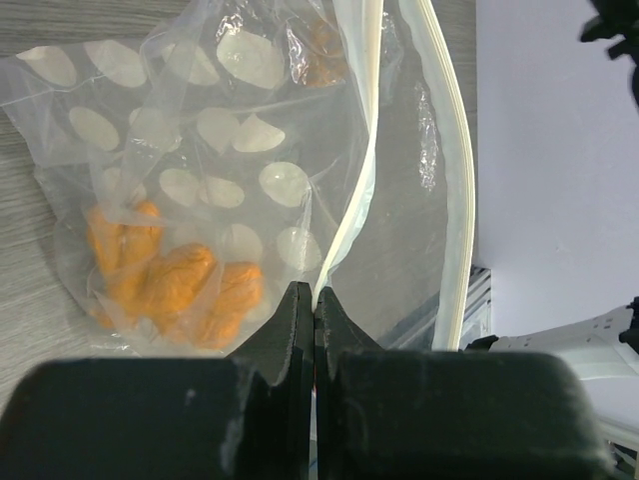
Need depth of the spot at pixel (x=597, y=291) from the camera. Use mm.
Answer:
It's about 727 millimetres away.
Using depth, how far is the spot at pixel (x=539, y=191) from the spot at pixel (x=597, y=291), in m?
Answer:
My estimate is 0.215 metres.
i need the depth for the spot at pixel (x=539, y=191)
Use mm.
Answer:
About 740 millimetres from the camera.
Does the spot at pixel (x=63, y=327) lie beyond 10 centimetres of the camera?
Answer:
yes
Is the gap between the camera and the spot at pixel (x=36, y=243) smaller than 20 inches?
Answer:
yes
